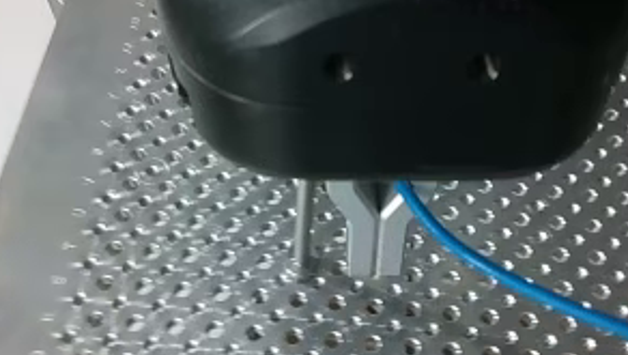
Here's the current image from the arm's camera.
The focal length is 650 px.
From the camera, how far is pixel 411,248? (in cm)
35.3 centimeters
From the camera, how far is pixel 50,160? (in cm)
37.5 centimeters
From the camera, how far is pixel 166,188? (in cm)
37.1 centimeters
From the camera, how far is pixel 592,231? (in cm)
36.2 centimeters
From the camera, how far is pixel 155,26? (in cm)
43.0 centimeters
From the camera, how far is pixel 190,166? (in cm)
37.6 centimeters
